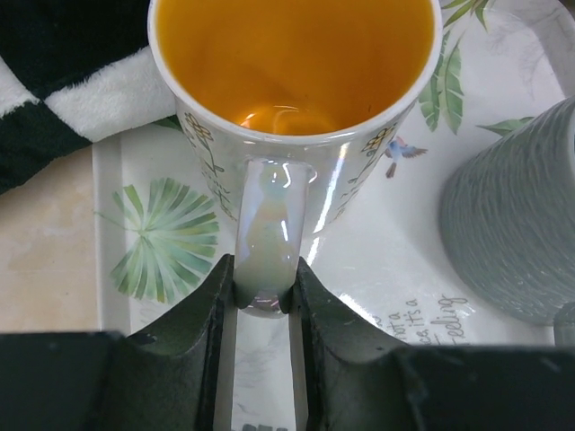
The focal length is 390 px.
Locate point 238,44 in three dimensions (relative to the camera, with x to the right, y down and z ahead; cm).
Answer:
(-2.1, -7.4, 16.6)

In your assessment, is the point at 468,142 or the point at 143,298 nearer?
the point at 143,298

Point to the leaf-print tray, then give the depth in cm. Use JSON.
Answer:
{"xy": [379, 278], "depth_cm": 21.4}

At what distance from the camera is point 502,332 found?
21.0cm

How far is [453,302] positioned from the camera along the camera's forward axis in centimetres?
21.3

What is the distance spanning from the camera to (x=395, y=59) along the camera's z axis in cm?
14.4

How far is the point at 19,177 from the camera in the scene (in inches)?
6.97

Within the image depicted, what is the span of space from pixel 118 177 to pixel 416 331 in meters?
0.19

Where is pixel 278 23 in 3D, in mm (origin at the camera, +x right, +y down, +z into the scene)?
(-4, -81, 164)

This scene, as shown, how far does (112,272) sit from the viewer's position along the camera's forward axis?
0.658ft

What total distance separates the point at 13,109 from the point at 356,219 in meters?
0.17

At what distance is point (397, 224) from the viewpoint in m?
0.22

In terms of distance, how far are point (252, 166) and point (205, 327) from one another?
55 millimetres

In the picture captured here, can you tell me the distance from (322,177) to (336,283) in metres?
0.10

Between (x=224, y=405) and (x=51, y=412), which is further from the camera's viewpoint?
(x=224, y=405)

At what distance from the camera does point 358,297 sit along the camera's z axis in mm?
211

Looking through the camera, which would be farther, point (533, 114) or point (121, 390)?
point (533, 114)

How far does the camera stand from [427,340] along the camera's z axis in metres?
0.21
